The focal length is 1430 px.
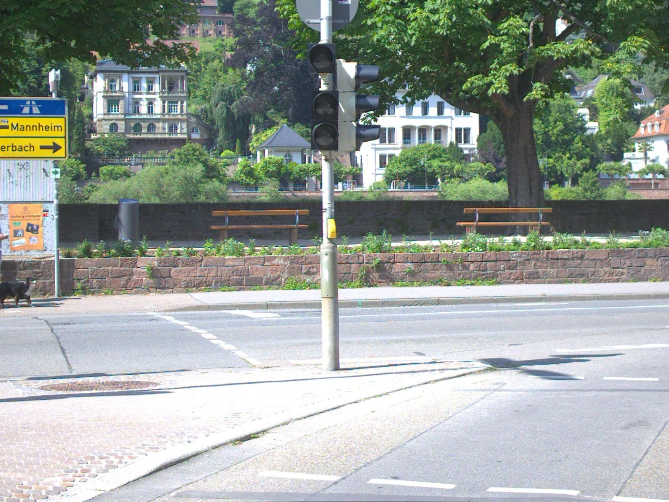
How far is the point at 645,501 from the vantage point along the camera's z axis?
808 cm

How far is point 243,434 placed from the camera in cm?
1004

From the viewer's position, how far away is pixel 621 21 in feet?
106

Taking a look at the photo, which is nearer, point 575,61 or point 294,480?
point 294,480

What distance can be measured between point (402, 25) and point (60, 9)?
8.35 meters

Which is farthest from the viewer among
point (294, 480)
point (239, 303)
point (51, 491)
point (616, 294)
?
point (616, 294)

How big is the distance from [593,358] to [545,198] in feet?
66.7

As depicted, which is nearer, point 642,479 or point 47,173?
point 642,479

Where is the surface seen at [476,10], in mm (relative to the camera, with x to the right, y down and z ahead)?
(3211, -5391, 32289)

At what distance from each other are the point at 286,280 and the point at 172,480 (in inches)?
726

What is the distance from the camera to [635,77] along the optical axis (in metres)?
31.9

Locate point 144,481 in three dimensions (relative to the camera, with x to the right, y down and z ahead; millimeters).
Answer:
(-1115, 1344, 8426)

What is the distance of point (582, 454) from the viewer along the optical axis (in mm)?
9538

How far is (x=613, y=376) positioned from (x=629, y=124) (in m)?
19.7

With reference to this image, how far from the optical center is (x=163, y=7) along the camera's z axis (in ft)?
94.0

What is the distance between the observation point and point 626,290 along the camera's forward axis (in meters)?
27.0

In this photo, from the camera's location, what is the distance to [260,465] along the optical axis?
9121 millimetres

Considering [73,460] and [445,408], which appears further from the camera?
[445,408]

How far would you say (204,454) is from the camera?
30.1 ft

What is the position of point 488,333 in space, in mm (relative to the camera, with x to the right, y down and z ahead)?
(1953, 1034, 18116)

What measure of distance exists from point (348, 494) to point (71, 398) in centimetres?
421

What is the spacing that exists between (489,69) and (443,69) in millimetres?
1107

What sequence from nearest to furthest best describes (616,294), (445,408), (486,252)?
1. (445,408)
2. (616,294)
3. (486,252)
